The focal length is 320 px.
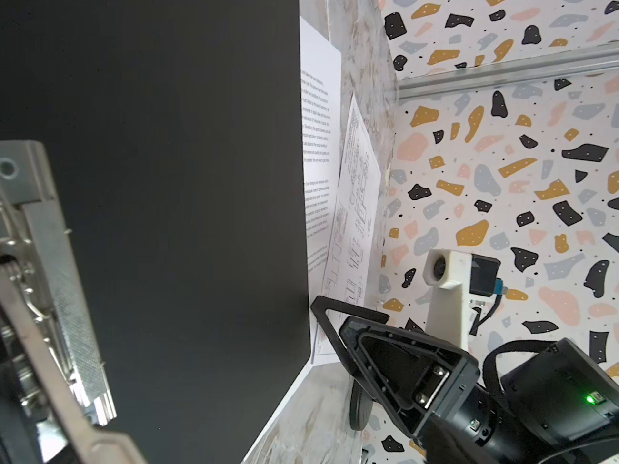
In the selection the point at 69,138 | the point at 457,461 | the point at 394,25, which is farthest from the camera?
the point at 394,25

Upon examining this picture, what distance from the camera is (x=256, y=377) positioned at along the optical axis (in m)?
0.221

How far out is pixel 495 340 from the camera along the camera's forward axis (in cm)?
64.3

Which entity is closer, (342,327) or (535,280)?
(342,327)

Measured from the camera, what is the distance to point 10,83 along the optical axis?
85mm

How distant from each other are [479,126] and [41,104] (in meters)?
0.739

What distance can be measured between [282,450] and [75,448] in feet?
0.812

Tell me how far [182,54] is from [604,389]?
0.326 meters

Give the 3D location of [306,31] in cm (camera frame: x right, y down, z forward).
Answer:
(-0.4, -14.9, 27.2)

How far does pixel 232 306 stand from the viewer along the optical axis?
19.0 cm

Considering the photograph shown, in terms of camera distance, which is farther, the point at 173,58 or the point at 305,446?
the point at 305,446

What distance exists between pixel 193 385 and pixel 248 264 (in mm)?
75

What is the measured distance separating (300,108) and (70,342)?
221 mm

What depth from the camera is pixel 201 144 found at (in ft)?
0.523

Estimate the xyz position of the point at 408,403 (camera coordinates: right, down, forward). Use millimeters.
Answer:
(65, 108, 215)

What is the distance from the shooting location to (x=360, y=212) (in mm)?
463

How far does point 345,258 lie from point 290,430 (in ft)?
0.664

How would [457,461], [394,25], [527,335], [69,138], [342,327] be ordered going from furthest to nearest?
[527,335], [394,25], [342,327], [69,138], [457,461]

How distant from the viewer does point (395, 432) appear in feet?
2.169

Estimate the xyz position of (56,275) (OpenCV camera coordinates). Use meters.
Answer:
(-0.084, 0.013, 0.095)

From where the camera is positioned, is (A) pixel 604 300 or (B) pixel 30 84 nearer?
(B) pixel 30 84

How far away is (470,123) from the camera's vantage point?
696mm

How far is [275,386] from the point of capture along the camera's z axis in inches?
9.87
